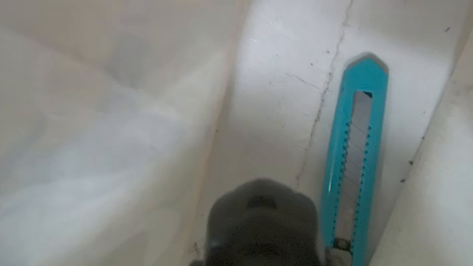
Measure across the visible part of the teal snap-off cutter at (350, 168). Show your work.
Physical size: about 2.9 cm
Edge pixels: (325, 165), (376, 172)
Apparent size = sqrt((376 - 325)^2 + (172 - 165)^2) = 51 px
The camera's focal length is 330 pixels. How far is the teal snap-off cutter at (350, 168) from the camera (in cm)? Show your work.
Depth = focal length * physical size / apparent size = 330 * 2.9 / 51 = 18.8 cm
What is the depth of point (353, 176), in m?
0.193
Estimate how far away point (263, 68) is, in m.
0.200
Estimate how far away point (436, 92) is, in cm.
18.0
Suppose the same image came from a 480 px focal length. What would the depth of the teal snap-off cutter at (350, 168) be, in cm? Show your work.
Depth = focal length * physical size / apparent size = 480 * 2.9 / 51 = 27.3 cm
